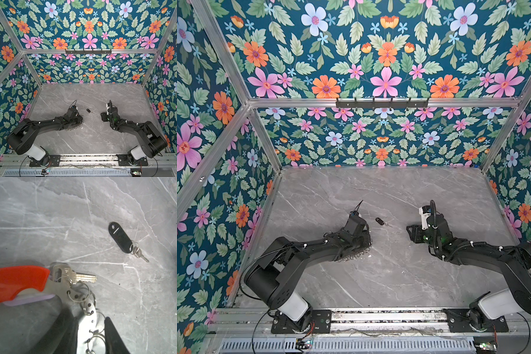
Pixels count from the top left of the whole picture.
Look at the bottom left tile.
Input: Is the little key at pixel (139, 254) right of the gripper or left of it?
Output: Right.
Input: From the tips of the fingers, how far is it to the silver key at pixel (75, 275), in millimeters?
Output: 49 millimeters.
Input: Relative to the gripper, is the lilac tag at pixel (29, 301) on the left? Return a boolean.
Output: True
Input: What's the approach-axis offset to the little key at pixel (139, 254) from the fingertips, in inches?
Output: 3.4 inches.
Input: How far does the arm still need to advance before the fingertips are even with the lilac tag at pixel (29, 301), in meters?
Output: 0.009 meters.
